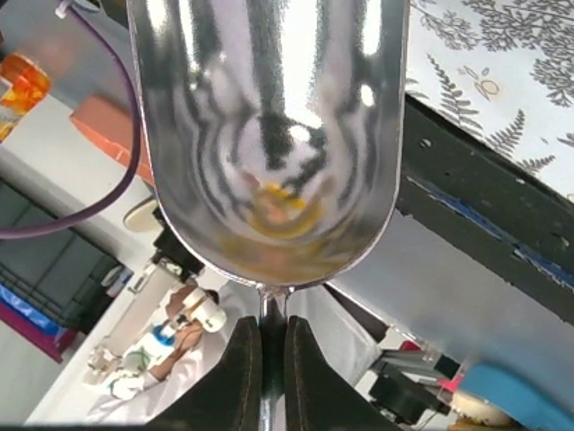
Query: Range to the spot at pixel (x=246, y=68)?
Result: About 111 millimetres.
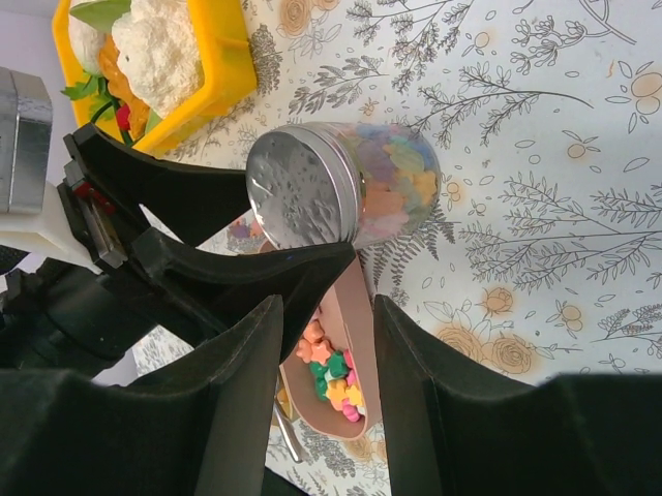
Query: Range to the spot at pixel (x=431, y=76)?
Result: About 276 millimetres.
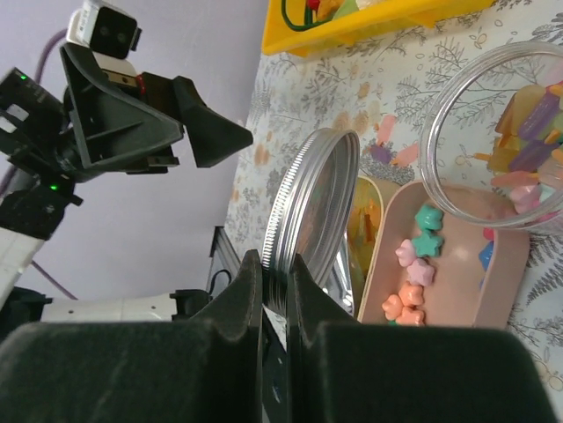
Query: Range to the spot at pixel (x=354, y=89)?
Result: About 419 millimetres.
